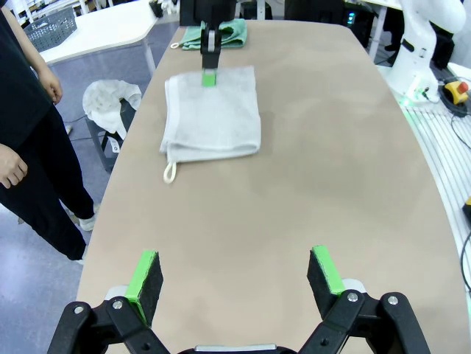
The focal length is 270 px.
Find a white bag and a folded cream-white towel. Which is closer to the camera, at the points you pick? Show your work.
White bag: pixel (106, 96), depth: about 126.3 cm
Folded cream-white towel: pixel (213, 114), depth: about 46.5 cm
Compare the depths: 46.5 < 126.3
Closer to the camera: folded cream-white towel
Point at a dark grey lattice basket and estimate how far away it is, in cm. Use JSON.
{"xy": [51, 28], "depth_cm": 86.4}
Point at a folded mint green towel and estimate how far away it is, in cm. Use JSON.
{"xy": [233, 31], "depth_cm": 67.6}
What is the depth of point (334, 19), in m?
1.583
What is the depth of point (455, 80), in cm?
80.2
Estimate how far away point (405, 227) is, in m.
0.357
